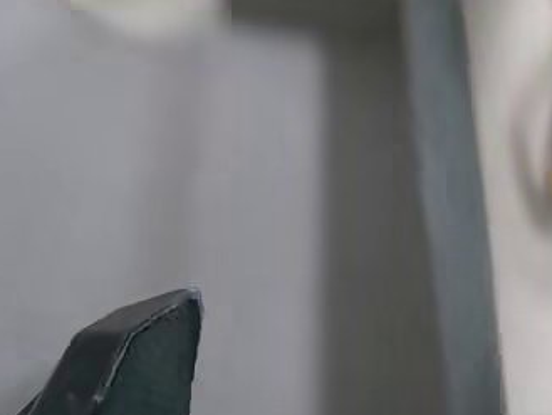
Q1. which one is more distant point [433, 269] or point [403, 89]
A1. point [403, 89]

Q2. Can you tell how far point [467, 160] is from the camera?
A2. 0.154 meters or so.

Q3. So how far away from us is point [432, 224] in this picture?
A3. 0.145 meters or so.

